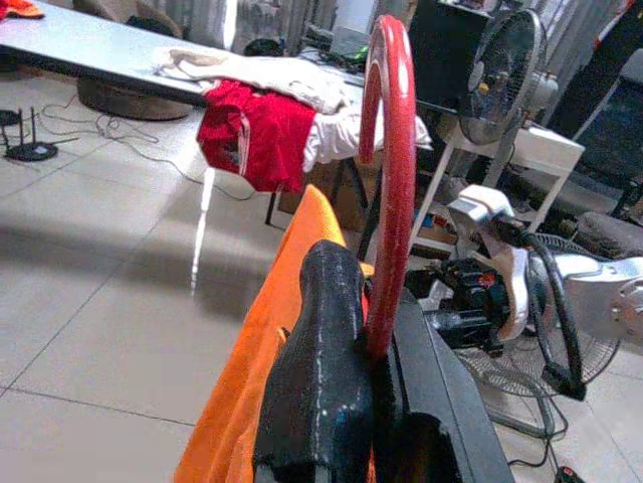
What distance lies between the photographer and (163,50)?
81.7cm

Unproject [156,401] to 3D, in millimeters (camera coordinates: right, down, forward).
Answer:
(-392, 369, 936)

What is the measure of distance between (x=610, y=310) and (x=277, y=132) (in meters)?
0.66

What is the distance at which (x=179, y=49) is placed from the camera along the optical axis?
0.84 meters

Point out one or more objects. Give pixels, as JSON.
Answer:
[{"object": "hook", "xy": [386, 151]}]

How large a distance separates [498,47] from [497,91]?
15.1 centimetres

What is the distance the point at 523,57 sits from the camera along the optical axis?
1.19 metres

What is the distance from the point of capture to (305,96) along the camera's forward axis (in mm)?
850

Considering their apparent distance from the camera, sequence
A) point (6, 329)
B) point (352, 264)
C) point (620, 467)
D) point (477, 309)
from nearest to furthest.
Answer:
point (352, 264) < point (477, 309) < point (6, 329) < point (620, 467)

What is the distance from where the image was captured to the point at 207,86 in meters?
0.84

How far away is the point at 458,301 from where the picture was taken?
0.28 meters

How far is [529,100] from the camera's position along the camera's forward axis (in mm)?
1222

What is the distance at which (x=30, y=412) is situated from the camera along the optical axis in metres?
0.84

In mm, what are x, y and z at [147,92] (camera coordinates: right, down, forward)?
(-350, -296, 791)

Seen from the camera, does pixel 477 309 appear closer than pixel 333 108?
Yes

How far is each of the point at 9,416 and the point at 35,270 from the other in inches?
17.80

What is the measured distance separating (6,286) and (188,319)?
0.47 m

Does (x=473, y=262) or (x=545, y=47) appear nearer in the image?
(x=473, y=262)
